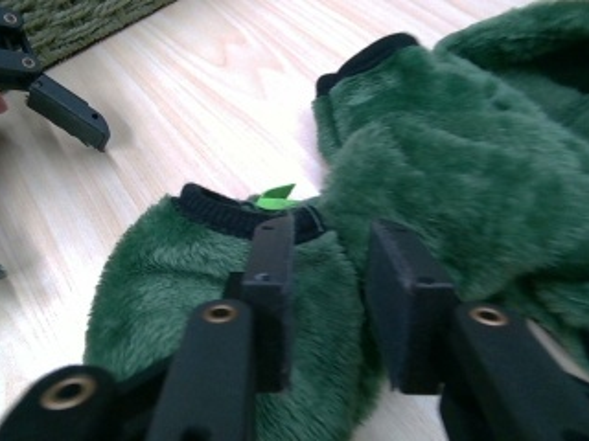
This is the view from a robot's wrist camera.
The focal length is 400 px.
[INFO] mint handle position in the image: not visible
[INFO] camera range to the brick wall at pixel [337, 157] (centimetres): no brick wall in this image
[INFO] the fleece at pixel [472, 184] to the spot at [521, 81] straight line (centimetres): 10.5
